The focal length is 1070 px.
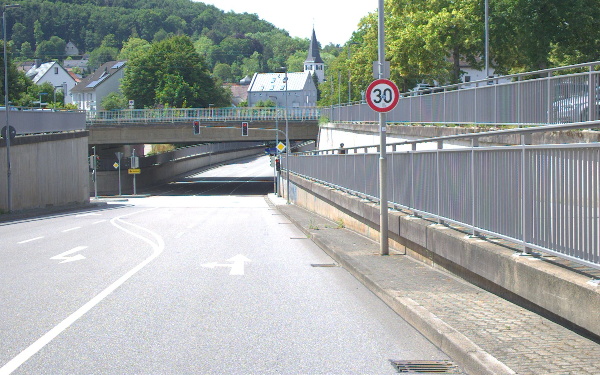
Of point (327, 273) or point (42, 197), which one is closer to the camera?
point (327, 273)

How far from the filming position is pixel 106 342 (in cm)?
985

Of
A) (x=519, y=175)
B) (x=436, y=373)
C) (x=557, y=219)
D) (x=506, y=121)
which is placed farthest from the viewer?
(x=506, y=121)

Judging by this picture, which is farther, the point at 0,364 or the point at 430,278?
the point at 430,278

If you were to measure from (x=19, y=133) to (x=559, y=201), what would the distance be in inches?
1411

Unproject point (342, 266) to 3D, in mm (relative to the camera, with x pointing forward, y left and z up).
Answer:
(18836, -773, -1449)

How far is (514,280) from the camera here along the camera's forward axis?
11094 mm

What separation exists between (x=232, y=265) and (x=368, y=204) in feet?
25.0

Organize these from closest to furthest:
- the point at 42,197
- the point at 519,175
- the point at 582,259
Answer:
1. the point at 582,259
2. the point at 519,175
3. the point at 42,197

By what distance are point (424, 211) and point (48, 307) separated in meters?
7.69

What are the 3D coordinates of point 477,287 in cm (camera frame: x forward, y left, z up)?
(1335, -223, -128)

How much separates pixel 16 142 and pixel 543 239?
3585cm

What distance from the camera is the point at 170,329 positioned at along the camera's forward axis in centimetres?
1074

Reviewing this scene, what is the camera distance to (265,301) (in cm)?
1325

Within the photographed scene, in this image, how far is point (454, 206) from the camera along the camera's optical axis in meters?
15.3

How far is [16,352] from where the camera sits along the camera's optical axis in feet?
30.3

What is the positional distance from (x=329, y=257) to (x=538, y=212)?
10.3m

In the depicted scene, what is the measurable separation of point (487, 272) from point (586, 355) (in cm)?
428

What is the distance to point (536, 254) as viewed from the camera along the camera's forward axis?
1083 cm

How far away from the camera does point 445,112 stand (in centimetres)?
3622

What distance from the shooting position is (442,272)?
50.7 ft

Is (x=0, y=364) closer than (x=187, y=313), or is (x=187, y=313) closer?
(x=0, y=364)

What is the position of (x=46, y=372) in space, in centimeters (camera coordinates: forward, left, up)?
(832, 196, -145)
